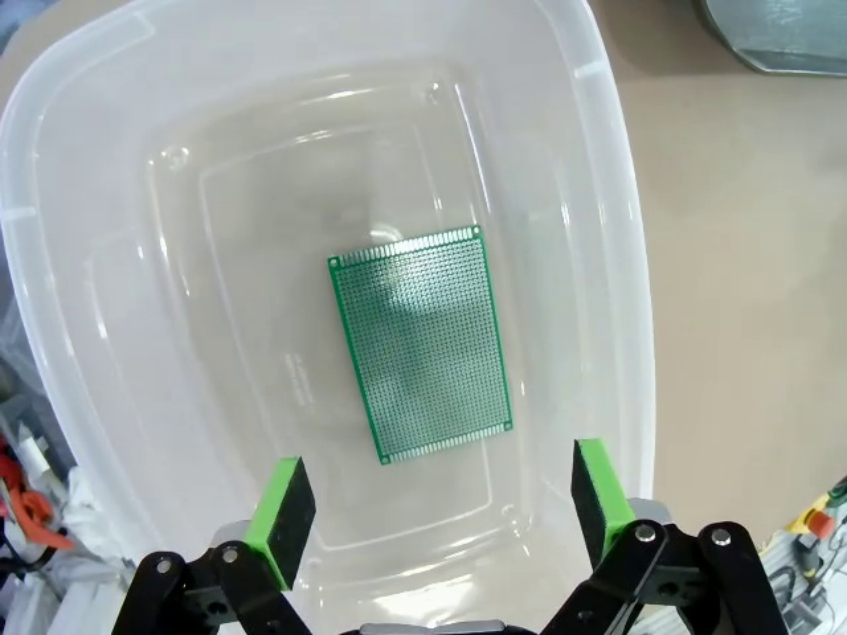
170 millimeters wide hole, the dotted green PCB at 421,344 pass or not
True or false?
true
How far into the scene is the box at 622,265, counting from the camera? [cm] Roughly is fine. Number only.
16
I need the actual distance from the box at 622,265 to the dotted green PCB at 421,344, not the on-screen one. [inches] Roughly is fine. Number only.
5
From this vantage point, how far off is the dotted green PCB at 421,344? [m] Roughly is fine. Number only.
0.25
